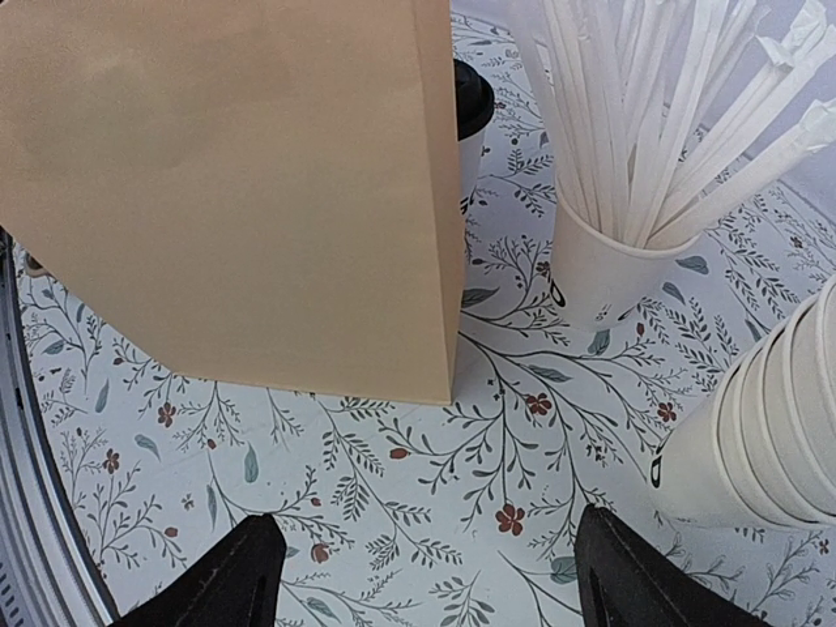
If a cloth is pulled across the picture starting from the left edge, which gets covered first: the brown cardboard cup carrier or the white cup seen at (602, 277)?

the brown cardboard cup carrier

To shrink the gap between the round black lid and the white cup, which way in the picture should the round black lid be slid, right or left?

right

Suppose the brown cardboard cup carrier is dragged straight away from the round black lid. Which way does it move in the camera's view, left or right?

left

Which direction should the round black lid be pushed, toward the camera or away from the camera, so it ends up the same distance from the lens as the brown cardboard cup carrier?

toward the camera

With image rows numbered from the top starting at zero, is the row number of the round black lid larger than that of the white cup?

no

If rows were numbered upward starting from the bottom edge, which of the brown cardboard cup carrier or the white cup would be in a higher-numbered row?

the brown cardboard cup carrier

